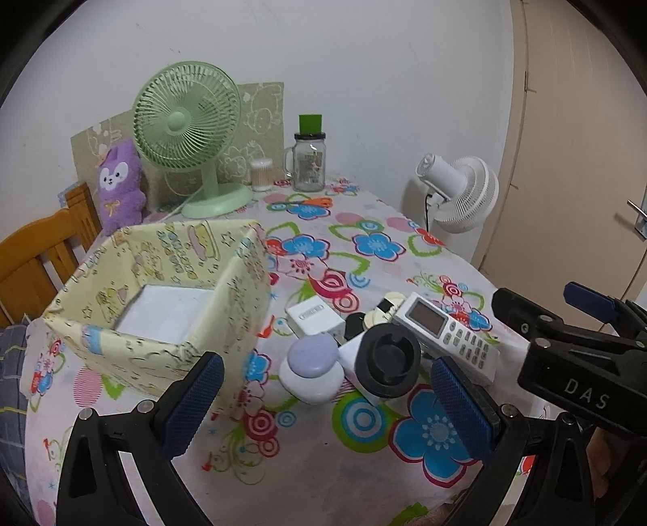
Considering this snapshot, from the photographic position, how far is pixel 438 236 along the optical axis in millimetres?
1087

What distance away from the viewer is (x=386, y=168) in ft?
2.475

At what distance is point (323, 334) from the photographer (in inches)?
8.22

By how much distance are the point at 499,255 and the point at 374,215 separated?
1025 millimetres

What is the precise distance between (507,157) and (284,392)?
1.312 meters

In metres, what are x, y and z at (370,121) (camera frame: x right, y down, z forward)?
(0.135, -0.487, 0.629)

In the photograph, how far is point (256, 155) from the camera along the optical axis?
579mm

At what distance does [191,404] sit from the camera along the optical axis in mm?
74

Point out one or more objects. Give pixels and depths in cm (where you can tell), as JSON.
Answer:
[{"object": "pale yellow fabric box", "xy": [170, 300], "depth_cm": 26.2}, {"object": "black round cap", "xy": [390, 358], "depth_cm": 19.0}, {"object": "white adapter", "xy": [313, 318], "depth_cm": 23.2}, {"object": "green desk fan", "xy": [190, 126], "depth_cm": 30.6}, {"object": "wooden chair", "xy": [37, 251]}, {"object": "white remote", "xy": [445, 336], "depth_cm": 20.9}]

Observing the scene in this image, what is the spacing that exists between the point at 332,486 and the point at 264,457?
0.055 meters

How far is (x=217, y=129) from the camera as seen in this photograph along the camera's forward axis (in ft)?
1.099

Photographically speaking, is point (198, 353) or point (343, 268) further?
point (343, 268)

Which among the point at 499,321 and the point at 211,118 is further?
the point at 211,118

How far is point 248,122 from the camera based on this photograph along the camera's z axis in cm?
51.3

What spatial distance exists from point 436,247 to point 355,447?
33.6 centimetres

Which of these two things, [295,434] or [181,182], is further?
[181,182]

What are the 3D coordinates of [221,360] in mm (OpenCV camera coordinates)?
(-49, 36, 105)

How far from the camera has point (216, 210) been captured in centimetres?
46.2
